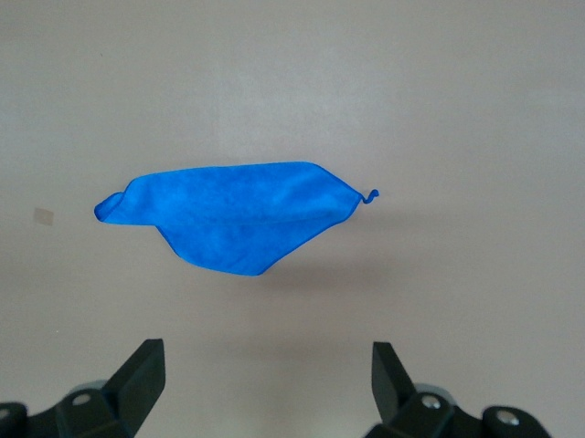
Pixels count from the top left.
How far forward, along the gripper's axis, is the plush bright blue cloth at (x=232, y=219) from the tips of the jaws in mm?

380 mm

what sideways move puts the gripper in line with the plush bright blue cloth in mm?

80 mm to the left

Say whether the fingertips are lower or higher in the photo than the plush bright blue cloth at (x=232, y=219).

lower

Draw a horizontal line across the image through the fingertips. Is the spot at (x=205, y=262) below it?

no

